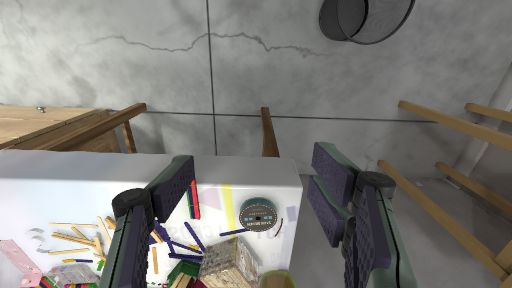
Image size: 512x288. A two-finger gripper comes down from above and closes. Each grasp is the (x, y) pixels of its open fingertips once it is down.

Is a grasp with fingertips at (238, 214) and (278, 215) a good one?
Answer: Yes

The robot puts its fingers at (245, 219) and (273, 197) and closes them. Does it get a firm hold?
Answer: No

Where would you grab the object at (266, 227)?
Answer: [[238, 213], [278, 212]]

